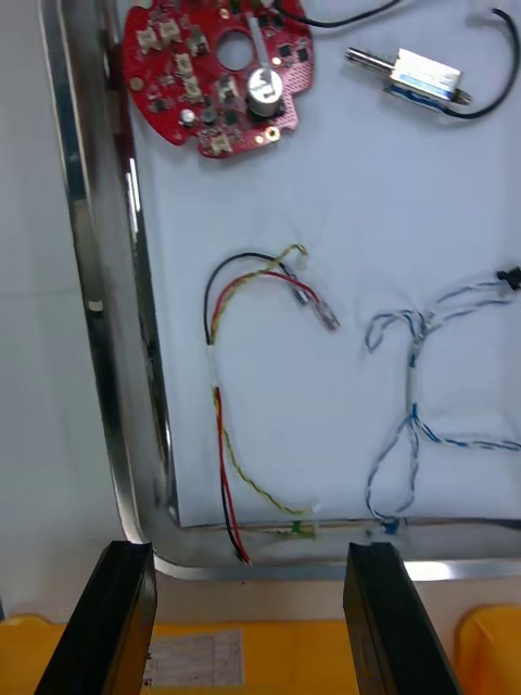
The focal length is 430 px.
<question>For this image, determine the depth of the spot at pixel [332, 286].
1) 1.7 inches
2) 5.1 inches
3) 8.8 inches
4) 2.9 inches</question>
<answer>3</answer>
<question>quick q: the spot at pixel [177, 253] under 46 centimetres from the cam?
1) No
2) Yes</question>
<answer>2</answer>
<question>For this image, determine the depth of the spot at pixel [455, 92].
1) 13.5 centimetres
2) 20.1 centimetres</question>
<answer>2</answer>
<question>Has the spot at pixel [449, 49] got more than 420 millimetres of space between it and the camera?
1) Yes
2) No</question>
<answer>2</answer>
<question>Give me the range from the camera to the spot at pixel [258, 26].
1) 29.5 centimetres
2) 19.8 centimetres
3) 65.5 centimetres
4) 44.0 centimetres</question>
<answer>2</answer>
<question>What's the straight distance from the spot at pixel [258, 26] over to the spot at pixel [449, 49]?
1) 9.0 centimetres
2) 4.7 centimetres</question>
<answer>1</answer>
